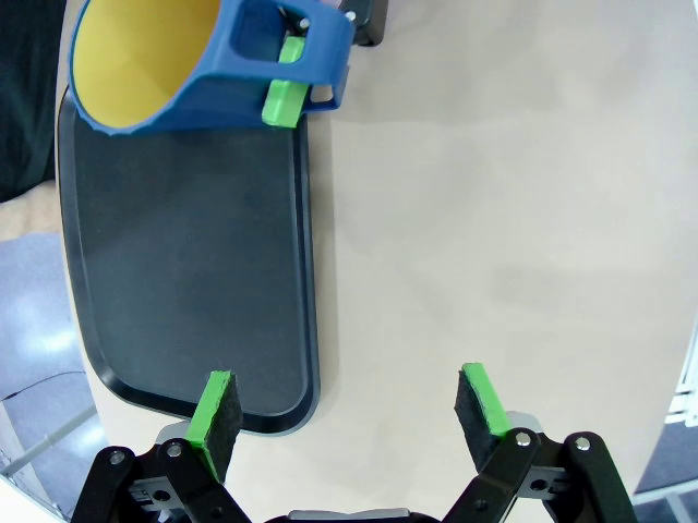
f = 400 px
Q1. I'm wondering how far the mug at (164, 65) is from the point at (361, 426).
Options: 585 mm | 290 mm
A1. 290 mm

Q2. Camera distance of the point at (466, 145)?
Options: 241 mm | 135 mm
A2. 241 mm

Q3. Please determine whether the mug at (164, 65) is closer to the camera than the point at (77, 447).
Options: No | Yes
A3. Yes

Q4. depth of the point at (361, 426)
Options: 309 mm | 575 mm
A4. 309 mm

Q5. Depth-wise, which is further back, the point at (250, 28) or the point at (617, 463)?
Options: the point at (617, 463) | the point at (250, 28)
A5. the point at (617, 463)

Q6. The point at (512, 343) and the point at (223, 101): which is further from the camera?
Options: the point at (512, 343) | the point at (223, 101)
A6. the point at (512, 343)

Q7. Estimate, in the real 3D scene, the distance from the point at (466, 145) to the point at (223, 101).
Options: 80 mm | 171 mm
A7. 171 mm

